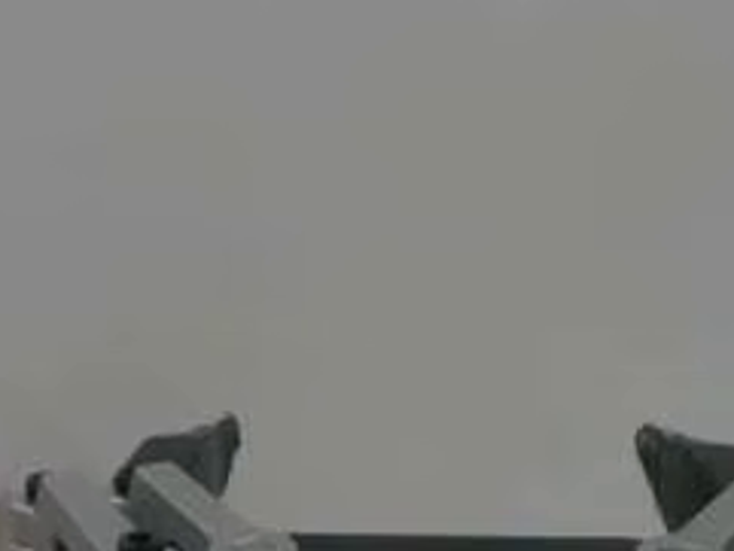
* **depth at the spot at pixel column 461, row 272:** 70.4 centimetres
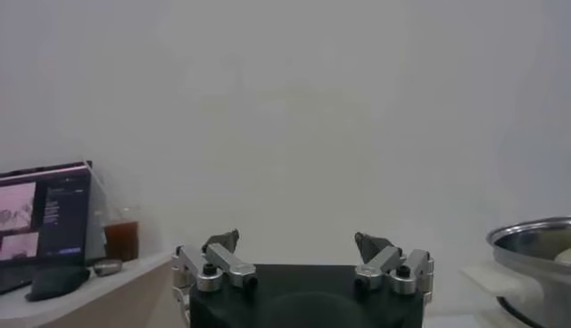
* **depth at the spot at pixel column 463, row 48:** 65.7 centimetres
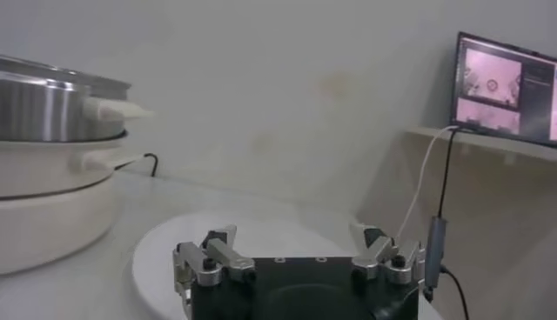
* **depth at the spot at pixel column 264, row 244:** 47.7 centimetres
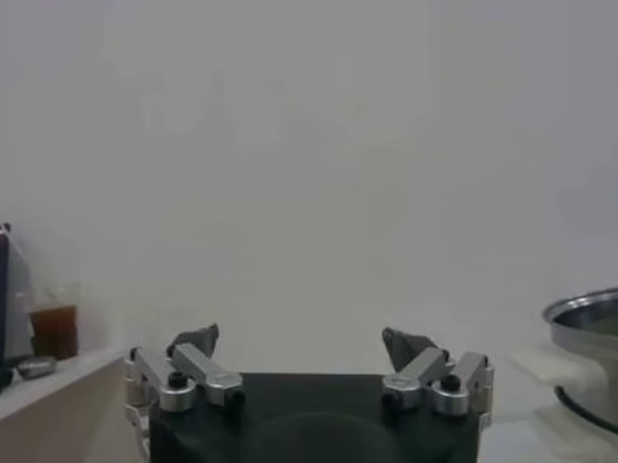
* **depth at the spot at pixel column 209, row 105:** 72.6 centimetres
